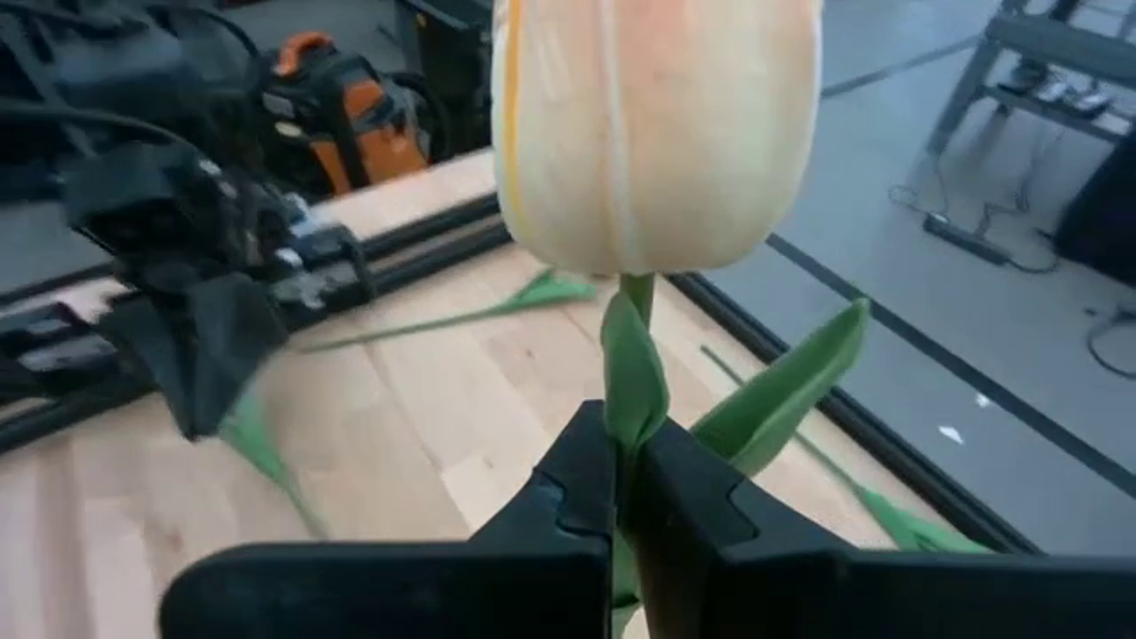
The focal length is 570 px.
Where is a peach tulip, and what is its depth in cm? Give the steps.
Location: (657, 125)
Opposite edges: (492, 138), (812, 138)
Size in the image = 812 - 492 = 320 px
Actual size: about 4.8 cm
Distance from the camera = focal length * actual size / size in the image = 570 * 4.8 / 320 = 8.6 cm
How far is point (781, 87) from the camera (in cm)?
8.1
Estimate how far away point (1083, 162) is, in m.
2.330
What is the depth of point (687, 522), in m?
0.066
